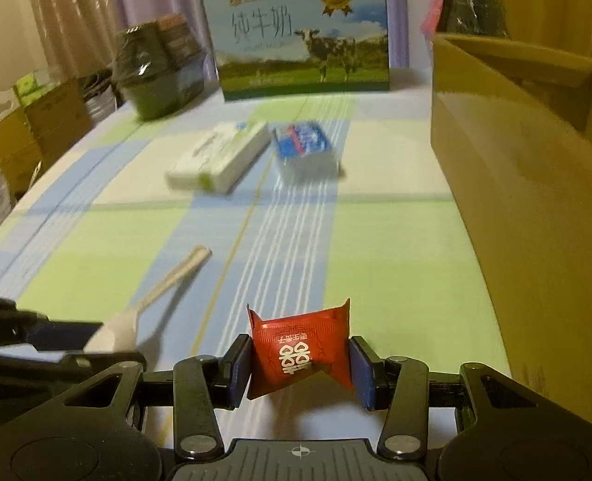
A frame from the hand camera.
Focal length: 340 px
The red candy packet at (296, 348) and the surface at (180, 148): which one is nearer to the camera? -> red candy packet at (296, 348)
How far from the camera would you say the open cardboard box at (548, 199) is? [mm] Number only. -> 118
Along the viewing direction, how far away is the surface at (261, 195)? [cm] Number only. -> 32.0
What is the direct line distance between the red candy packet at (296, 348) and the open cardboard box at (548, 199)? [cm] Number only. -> 12.1
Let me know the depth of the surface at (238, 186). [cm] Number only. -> 34.0
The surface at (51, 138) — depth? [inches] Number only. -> 38.5
